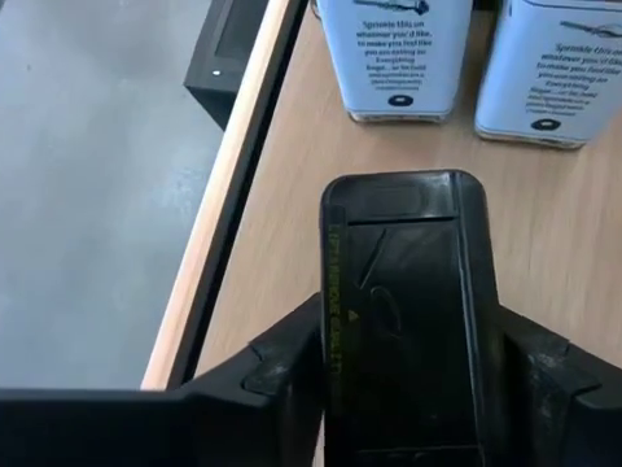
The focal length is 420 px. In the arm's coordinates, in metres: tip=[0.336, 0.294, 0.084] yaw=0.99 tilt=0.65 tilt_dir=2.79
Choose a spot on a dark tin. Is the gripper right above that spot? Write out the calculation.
Dark tin: pixel (403, 305)
Going straight down, the gripper lands at: (397, 310)
Offset right in the image ≈ 0.004 m
Offset up in the image ≈ -0.002 m
Image right, in the arm's axes = (cos(yaw), sin(yaw)) = (cos(0.99), sin(0.99)) = (0.549, 0.836)
Image up, in the arm's axes = (-sin(yaw), cos(yaw)) = (-0.836, 0.549)
Move = offset right · image right + offset up · image up = 0.004 · (0.549, 0.836) + (-0.002) · (-0.836, 0.549) = (0.004, 0.002) m
Goal = tip + move = (0.336, 0.294) + (0.004, 0.002) = (0.340, 0.296) m
Length of the move = √(0.004² + 0.002²) = 0.004 m
Lined up (within 0.02 m)? 0.004 < 0.02, so yes
